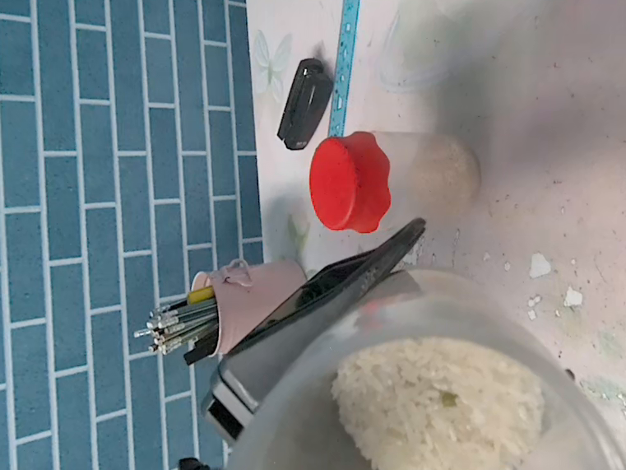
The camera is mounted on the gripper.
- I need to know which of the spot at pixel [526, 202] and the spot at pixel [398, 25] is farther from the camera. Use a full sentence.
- Between the spot at pixel [526, 202] and the spot at pixel [398, 25], the greater distance from the camera belongs to the spot at pixel [398, 25].
